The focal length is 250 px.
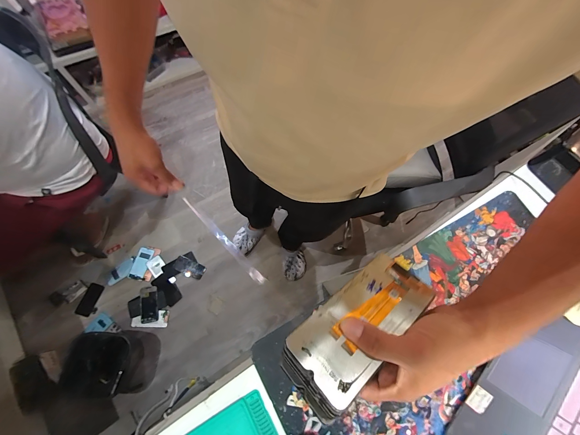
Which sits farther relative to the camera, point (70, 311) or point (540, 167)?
point (70, 311)

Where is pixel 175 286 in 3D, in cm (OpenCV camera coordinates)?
(-54.3, 32.6, 117.5)

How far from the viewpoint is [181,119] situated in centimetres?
141.9

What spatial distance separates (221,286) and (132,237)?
50.9 centimetres

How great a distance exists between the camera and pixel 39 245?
87.7cm

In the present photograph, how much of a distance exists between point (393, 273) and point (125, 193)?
1.380m

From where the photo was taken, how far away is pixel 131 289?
116.2 centimetres

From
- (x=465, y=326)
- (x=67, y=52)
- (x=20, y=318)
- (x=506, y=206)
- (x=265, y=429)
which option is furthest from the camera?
(x=67, y=52)

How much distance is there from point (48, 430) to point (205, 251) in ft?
3.092

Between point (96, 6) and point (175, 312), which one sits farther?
point (175, 312)

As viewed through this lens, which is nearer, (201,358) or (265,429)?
(265,429)

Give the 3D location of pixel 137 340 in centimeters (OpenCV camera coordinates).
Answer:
(-68.3, 54.8, 110.8)

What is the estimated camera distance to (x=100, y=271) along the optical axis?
3.900ft

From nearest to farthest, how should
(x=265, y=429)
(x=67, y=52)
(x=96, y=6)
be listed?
1. (x=96, y=6)
2. (x=265, y=429)
3. (x=67, y=52)

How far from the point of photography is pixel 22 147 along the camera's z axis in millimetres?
616

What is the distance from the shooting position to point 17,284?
1060 mm

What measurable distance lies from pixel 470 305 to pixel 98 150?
1005 mm

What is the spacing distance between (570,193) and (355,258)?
1064mm

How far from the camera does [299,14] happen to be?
144 mm

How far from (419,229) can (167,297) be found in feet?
4.289

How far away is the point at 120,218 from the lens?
1248mm

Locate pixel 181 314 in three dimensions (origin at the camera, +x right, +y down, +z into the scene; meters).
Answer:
(-0.501, 0.448, 1.145)

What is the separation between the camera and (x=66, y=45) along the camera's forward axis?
48.23 inches
